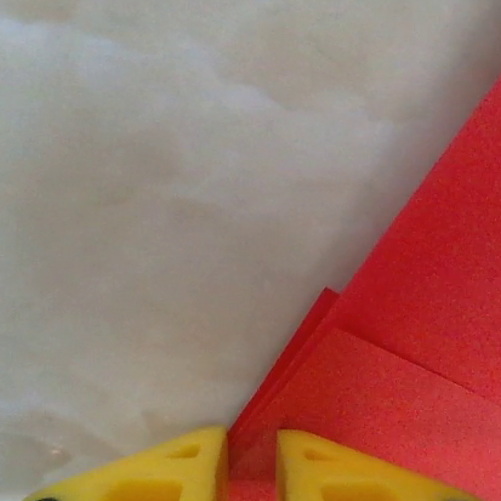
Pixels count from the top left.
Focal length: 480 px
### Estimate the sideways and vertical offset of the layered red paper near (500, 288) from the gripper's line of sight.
Right: 42 mm; up: 35 mm

